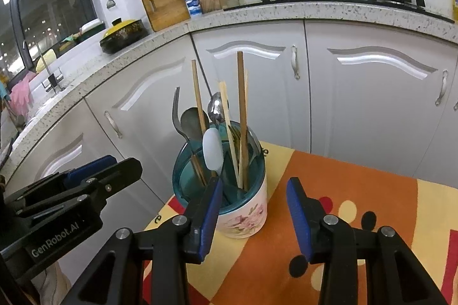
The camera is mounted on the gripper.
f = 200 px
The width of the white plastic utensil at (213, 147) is 2.6 centimetres.
